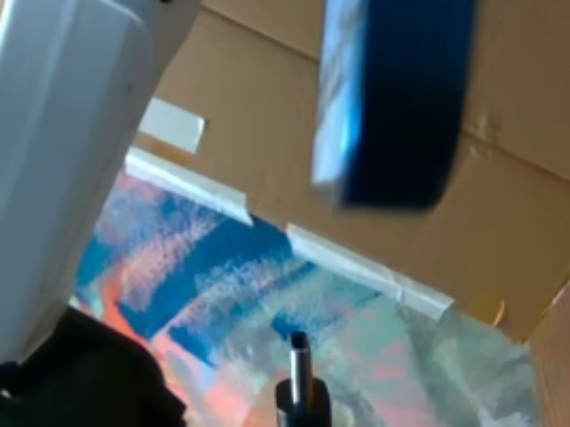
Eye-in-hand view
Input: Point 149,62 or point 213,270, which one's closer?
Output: point 149,62
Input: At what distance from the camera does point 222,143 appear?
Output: 892 mm
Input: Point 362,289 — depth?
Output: 936 mm
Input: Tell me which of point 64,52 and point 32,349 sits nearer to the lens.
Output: point 64,52
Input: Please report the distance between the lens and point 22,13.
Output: 231 mm
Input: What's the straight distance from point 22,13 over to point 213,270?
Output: 767 mm
